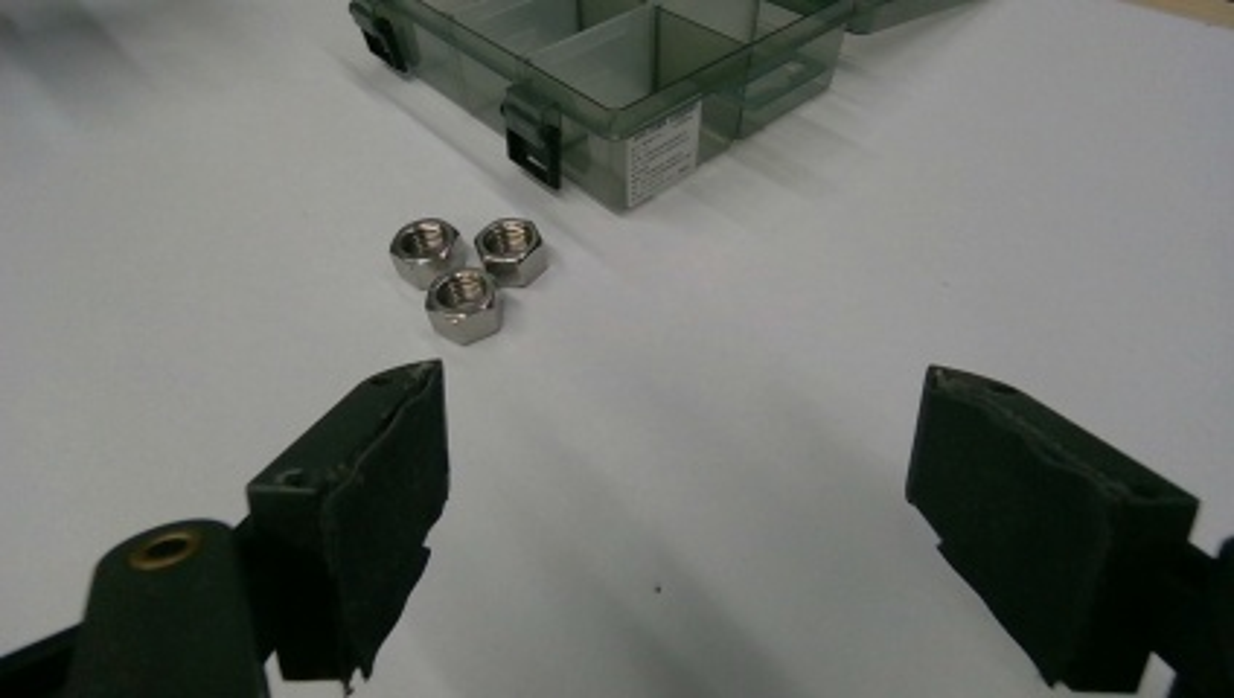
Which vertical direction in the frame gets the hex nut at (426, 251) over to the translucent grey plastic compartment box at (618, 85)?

Up.

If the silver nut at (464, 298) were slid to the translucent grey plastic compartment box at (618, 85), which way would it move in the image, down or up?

Up.

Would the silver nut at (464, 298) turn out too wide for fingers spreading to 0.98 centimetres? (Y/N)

Y.

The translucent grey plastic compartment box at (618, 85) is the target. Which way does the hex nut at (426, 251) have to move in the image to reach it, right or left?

Right.

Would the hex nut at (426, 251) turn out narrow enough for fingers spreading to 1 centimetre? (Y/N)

N.

